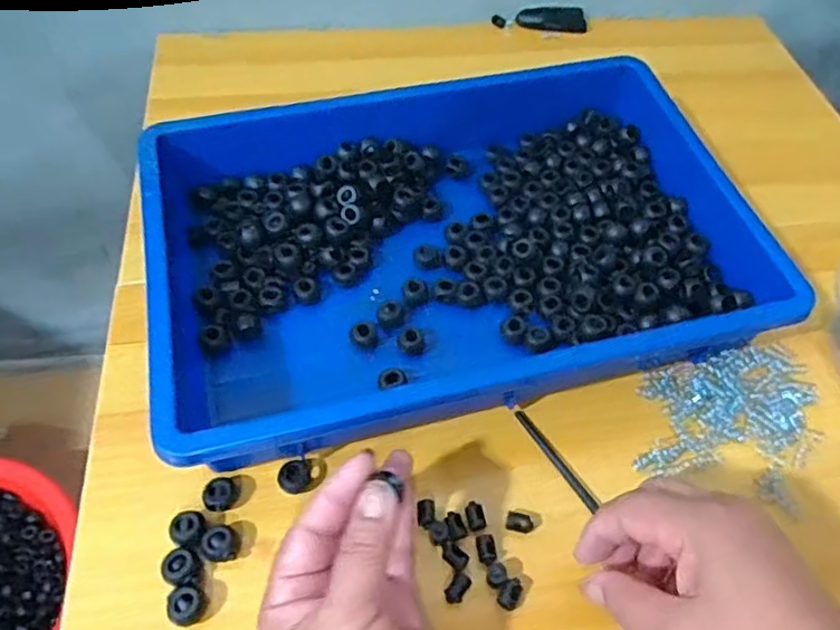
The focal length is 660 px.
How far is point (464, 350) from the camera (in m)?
0.394
